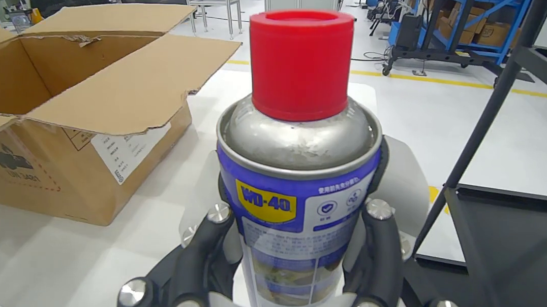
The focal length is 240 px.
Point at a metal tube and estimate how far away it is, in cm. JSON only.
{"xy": [540, 3], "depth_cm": 34.2}
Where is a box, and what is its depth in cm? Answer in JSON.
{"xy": [80, 103], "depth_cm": 20.2}
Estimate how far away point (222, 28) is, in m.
3.682
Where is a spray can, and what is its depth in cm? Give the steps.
Location: (299, 148)
Opposite edges: (220, 171), (380, 145)
Size in the image = sqrt((380 - 220)^2 + (171 - 145)^2) = 162 px
True size: about 5.5 cm
Depth = focal length * true size / size in the image = 240 * 5.5 / 162 = 8.1 cm
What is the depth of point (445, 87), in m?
2.085
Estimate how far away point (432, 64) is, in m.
2.497
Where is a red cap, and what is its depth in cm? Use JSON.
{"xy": [301, 51], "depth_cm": 6.5}
